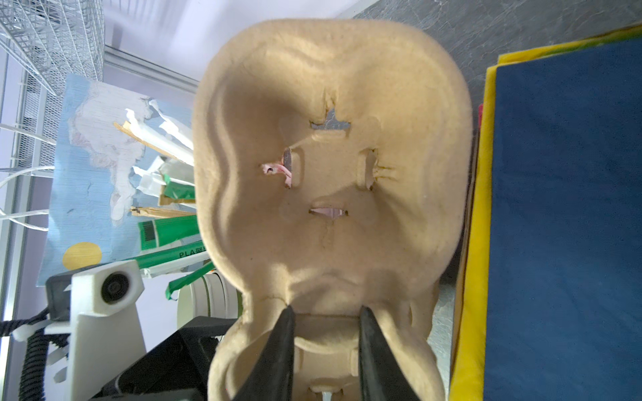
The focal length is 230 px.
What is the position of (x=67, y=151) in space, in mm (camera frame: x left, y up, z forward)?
(269, 41, 235)

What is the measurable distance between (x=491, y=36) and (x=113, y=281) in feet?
1.141

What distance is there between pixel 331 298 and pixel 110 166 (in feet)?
0.980

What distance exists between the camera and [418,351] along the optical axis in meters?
0.085

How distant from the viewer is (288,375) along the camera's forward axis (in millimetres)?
68

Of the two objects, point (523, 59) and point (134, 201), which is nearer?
point (523, 59)

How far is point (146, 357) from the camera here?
166mm

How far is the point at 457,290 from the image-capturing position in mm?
145

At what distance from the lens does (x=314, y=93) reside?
8.2 centimetres

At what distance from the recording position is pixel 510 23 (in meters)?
0.178

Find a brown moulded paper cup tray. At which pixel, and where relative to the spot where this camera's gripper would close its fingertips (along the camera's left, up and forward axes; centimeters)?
(330, 104), offset (-0.3, 8.3, -0.7)

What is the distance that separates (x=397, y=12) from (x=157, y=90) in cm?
67.8

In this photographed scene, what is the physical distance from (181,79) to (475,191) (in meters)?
0.782

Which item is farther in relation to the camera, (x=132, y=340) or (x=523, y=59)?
(x=132, y=340)

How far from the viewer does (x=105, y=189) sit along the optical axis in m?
0.247

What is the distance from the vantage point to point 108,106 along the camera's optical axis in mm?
258

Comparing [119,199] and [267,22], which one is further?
[119,199]

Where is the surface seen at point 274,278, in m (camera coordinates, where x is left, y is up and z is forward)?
(0.022, -0.034, 0.097)
